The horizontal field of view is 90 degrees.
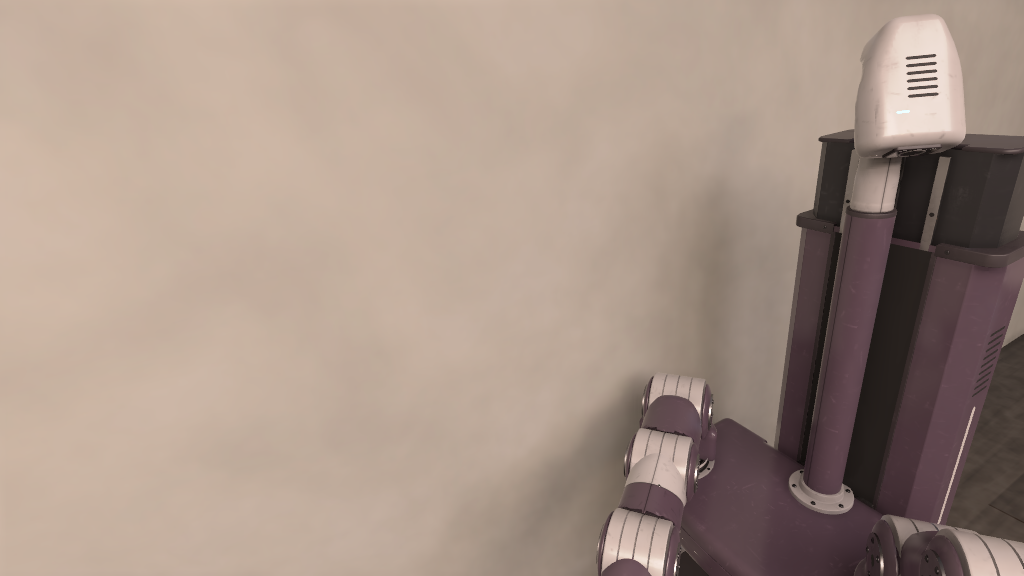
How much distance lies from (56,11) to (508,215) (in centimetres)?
50.8

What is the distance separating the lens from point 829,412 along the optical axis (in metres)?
0.734

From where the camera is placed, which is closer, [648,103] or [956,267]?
[956,267]

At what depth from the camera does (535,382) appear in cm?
85.7

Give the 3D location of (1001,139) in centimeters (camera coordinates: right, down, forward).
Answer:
(55.8, -16.9, 58.5)

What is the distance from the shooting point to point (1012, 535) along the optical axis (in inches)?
48.72

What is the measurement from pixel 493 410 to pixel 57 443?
538 millimetres

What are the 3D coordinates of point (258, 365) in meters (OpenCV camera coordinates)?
(-0.311, 0.095, 0.630)

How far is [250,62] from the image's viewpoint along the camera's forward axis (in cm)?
53.3

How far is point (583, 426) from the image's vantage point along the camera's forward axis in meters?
0.947

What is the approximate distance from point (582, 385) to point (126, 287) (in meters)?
0.672

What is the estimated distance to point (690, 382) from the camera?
852mm

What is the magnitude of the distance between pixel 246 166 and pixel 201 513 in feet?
1.446

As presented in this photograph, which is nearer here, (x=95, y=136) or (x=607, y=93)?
(x=95, y=136)

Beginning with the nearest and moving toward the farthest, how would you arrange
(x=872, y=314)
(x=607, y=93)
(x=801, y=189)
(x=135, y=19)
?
(x=135, y=19), (x=872, y=314), (x=607, y=93), (x=801, y=189)

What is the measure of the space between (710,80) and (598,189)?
0.272 meters

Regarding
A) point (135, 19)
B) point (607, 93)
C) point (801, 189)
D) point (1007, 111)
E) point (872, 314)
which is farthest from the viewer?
point (1007, 111)

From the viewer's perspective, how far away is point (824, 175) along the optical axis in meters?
0.716

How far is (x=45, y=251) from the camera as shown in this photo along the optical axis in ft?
1.638

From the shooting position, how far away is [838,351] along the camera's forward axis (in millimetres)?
696

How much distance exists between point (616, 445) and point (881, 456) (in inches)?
16.86

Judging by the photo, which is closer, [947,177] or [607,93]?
[947,177]

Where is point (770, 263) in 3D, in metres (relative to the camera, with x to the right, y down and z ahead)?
(0.542, -0.051, 1.075)
